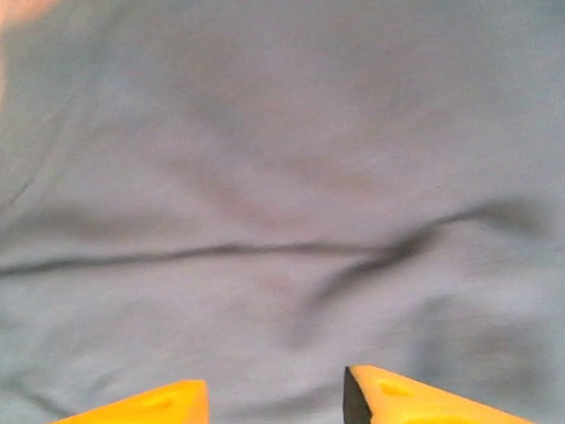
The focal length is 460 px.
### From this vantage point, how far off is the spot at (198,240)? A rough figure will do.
16cm.

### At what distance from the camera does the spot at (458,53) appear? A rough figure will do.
14cm.

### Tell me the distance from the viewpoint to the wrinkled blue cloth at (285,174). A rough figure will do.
15cm.

